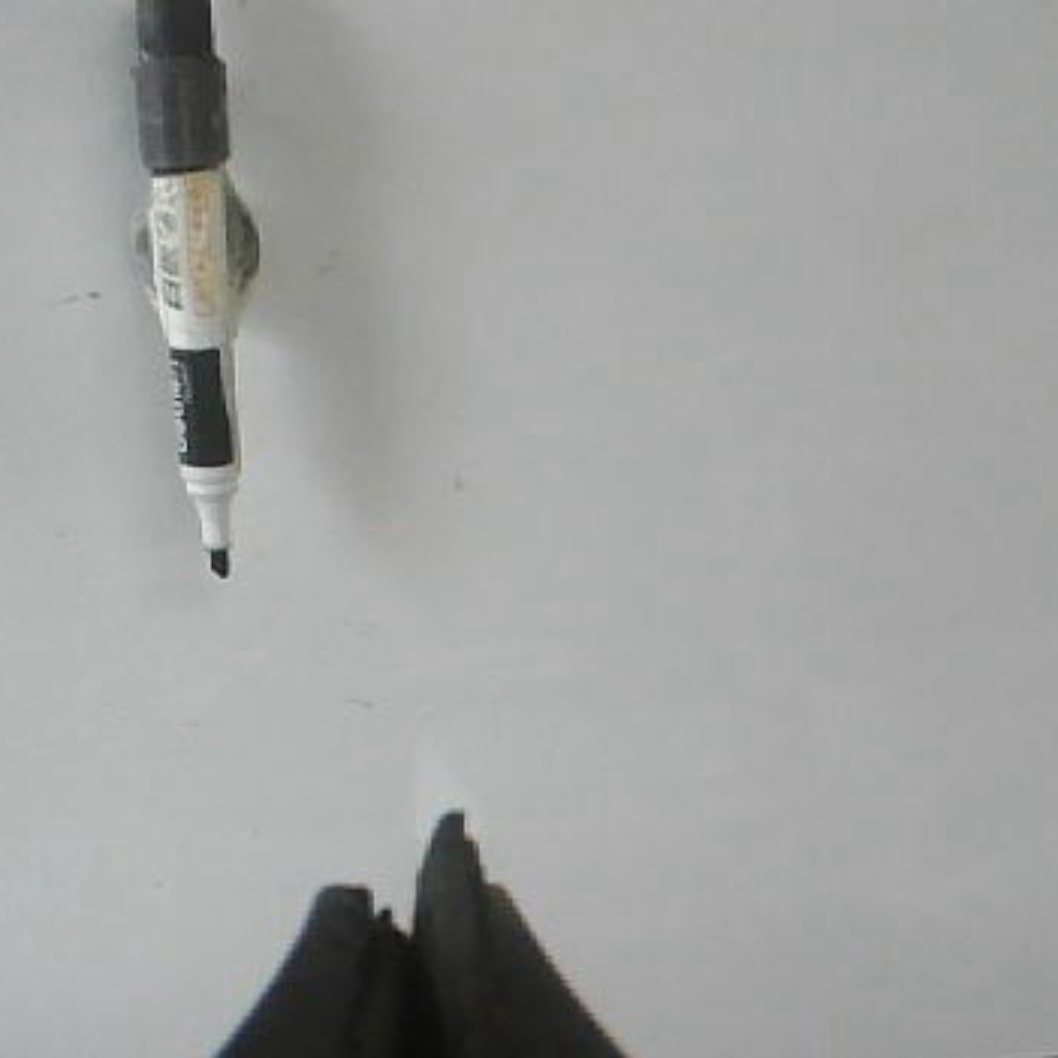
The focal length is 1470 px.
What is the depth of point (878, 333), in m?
0.383
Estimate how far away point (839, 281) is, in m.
0.376
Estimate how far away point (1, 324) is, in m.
0.362
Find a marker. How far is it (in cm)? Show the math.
Position in the image: (179, 76)
Endpoints: (155, 291), (239, 284)
Size in pixels = √((239 - 155)² + (291 - 284)²) = 84 px
Real size ≈ 1.9 cm
Depth = focal length · real size / size in pixels = 1470 · 1.9 / 84 = 33.2 cm
